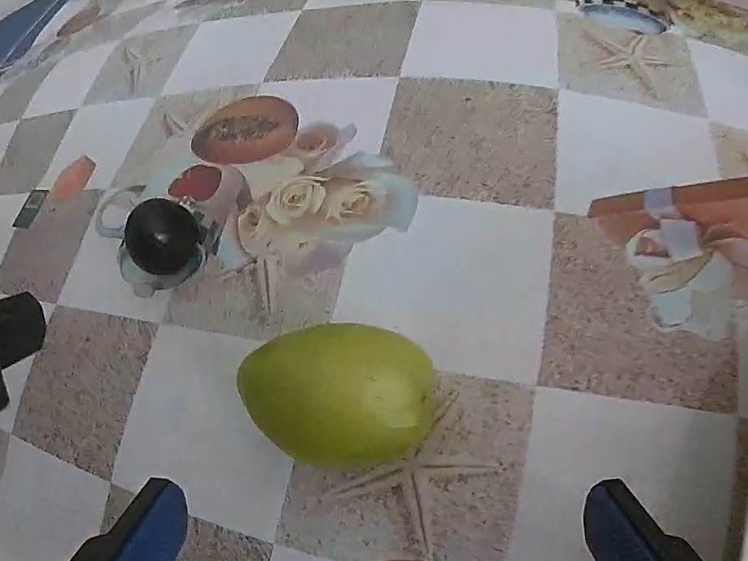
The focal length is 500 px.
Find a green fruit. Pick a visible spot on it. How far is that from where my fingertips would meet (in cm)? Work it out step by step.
Where the fingertips would meet: pixel (385, 481), depth: about 12.9 cm
Green fruit: pixel (341, 396), depth: about 11.4 cm
Ahead = object depth - fingertip depth = 11.4 - 12.9 = -1.5 cm
Right of the fingertips: about -1.0 cm
Down from the fingertips: about -2.5 cm
Straight-line distance = sqrt(ahead^2 + right^2 + down^2) = sqrt((-1.5)^2 + (-1.0)^2 + (-2.5)^2) = 3.1 cm
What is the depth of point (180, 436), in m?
0.15
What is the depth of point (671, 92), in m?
0.17
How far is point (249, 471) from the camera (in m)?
0.15
